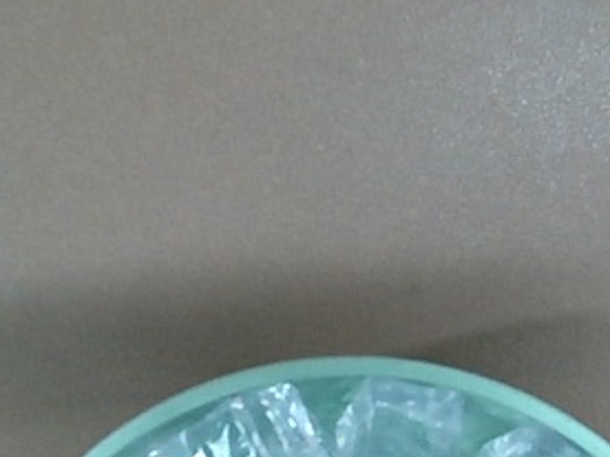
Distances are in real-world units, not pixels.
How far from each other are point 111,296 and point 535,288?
3.74 inches

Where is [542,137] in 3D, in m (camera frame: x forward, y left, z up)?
(0.185, -0.052, 0.020)

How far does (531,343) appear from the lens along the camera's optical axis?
0.186 metres

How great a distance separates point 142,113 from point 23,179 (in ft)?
0.100

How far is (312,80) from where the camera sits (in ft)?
0.633

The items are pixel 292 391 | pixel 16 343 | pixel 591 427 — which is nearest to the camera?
pixel 292 391

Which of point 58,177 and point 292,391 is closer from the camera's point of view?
point 292,391

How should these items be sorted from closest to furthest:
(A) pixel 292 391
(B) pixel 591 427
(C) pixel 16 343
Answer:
(A) pixel 292 391, (B) pixel 591 427, (C) pixel 16 343

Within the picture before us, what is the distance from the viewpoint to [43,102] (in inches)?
7.96

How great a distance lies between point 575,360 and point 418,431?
0.172ft

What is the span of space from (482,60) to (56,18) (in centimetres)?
9.2

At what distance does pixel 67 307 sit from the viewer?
0.665ft

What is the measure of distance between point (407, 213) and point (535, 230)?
0.094ft

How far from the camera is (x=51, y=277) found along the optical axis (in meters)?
0.203

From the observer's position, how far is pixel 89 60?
200 millimetres

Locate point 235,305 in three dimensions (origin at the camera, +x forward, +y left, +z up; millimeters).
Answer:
(197, 15, -18)

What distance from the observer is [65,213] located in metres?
0.202

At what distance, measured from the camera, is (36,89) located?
202 millimetres

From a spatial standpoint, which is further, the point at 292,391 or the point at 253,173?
the point at 253,173

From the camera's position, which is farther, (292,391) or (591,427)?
(591,427)

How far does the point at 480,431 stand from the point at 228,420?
0.046 m

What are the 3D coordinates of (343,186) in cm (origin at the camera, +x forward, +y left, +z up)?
(19.2, -0.9, 0.9)

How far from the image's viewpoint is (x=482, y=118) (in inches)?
7.36
